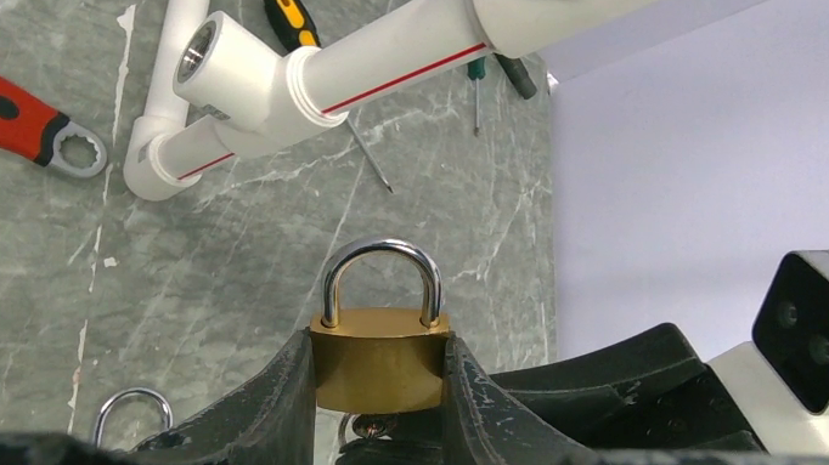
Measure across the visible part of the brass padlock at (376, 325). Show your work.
True size ~ 3.7 cm
Edges: (310, 325), (449, 325)
Size in pixels = 449 - 310 = 139 px
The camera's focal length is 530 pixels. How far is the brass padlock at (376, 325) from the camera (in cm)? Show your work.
Distance = focal length * true size / size in pixels = 530 * 3.7 / 139 = 14.1 cm
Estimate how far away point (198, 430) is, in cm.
8.0
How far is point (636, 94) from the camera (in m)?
0.792
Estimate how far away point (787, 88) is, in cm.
66.0
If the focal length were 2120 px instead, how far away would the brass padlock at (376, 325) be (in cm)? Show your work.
Distance = focal length * true size / size in pixels = 2120 * 3.7 / 139 = 56.4 cm
